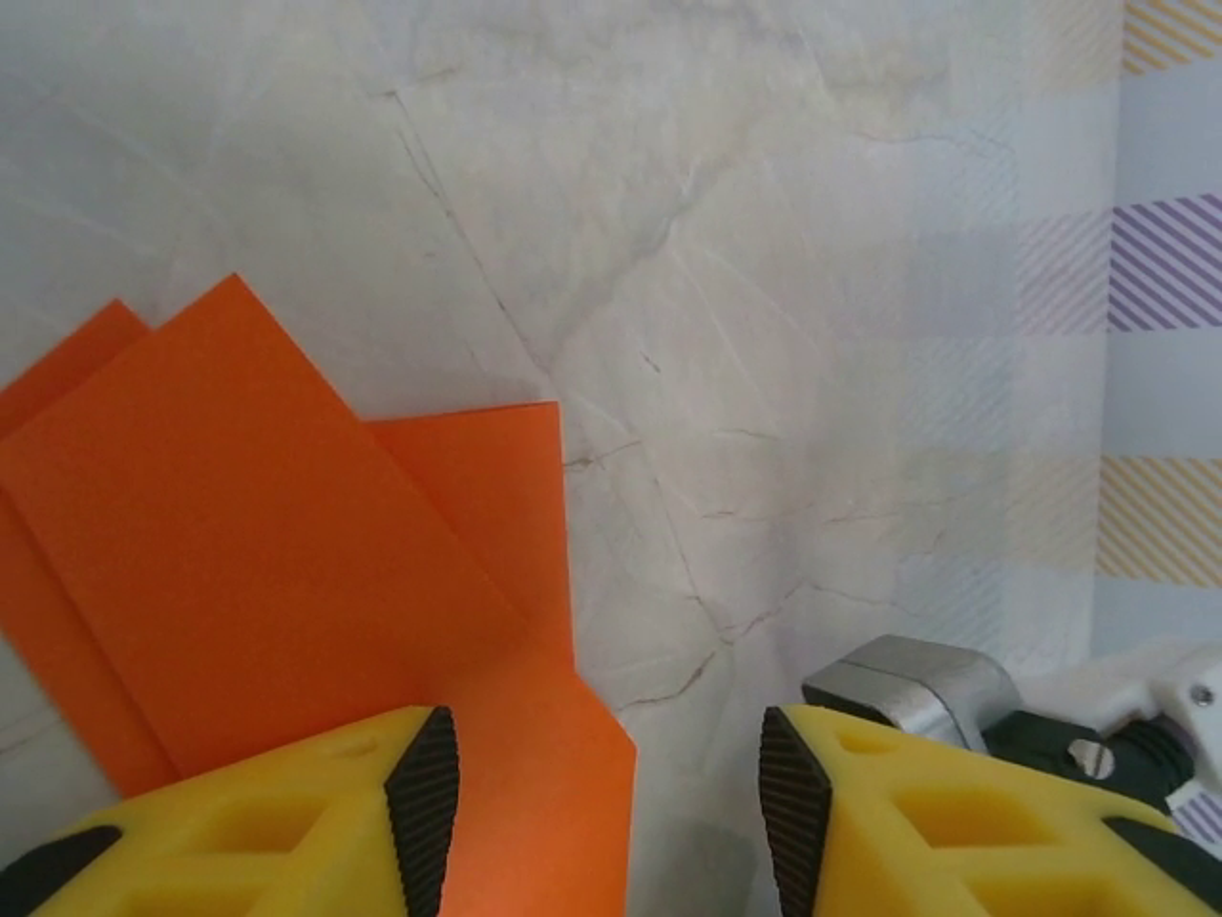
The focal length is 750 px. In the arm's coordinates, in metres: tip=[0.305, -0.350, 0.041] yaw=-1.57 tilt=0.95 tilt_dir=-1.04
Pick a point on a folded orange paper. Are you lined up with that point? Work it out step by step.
Folded orange paper: pixel (285, 537)
Going straight down, the gripper lands at: (498, 708)
Offset right in the image ~ -0.030 m
Offset up in the image ~ 0.028 m
Image right, in the arm's axes = (cos(yaw), sin(yaw)) = (cos(-1.57), sin(-1.57)) = (0.001, -1.000)
Image up, in the arm's axes = (-sin(yaw), cos(yaw)) = (1.000, 0.001)
Move = offset right * image right + offset up * image up = -0.030 * (0.001, -1.000) + 0.028 * (1.000, 0.001) = (0.028, 0.030) m
Target = tip + move = (0.305, -0.350) + (0.028, 0.030) = (0.333, -0.320) m
Distance to move = sqrt(0.028**2 + 0.030**2) = 0.041 m
Lined up (within 0.02 m)? 0.041 >= 0.02, so no
